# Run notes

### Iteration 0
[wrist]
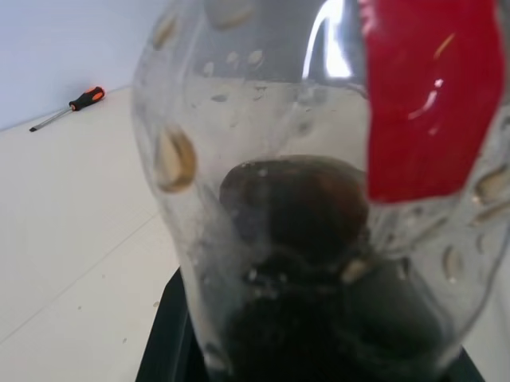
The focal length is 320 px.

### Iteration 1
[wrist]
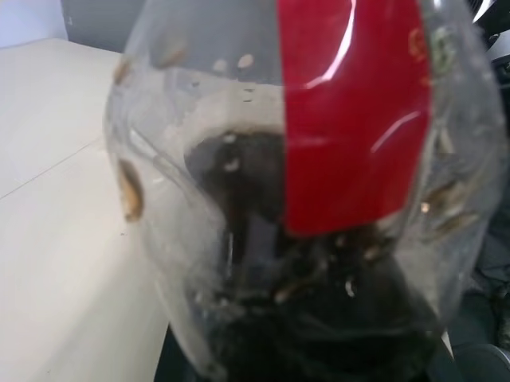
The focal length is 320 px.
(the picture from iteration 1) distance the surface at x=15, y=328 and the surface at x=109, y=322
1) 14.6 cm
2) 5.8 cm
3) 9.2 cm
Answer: 2)

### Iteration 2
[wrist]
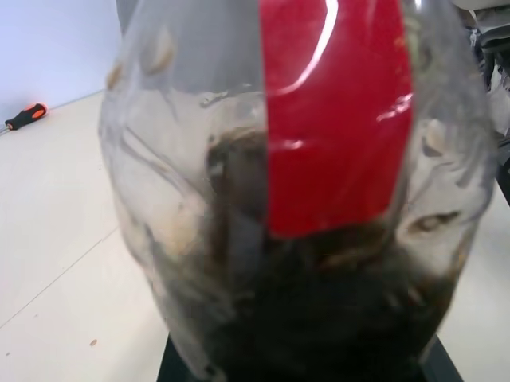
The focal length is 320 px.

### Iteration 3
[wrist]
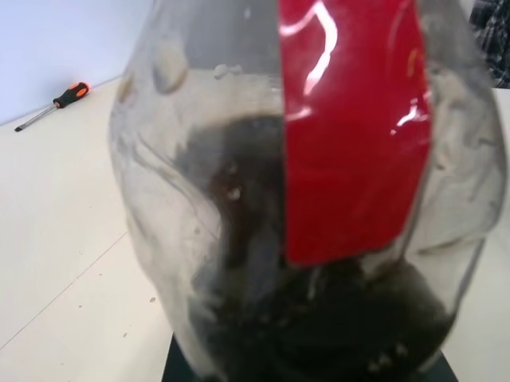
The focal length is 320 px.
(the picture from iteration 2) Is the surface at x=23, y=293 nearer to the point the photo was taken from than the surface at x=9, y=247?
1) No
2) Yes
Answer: 2)
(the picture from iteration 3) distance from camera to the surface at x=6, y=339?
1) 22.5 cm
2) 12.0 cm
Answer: 1)
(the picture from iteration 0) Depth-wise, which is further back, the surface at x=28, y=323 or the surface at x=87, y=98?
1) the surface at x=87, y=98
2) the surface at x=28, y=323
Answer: 1)
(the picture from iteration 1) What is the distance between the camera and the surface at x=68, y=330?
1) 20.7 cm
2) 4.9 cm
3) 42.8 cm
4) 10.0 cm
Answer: 1)
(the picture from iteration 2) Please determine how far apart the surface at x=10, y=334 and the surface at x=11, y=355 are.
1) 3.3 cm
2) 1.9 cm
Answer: 2)
